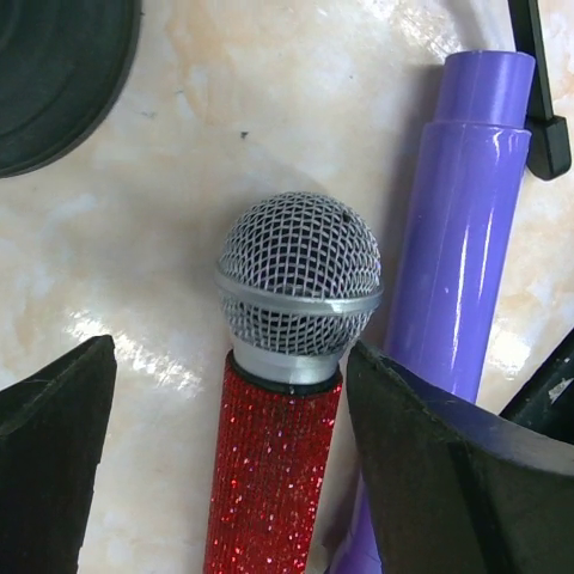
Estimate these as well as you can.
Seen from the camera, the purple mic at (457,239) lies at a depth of 15.7 centimeters.
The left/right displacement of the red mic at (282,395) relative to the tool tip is 1.7 centimeters right.
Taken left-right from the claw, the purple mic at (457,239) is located 7.1 centimeters right.
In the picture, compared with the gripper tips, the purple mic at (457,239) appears higher.
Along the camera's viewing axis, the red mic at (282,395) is 15.2 centimeters out.
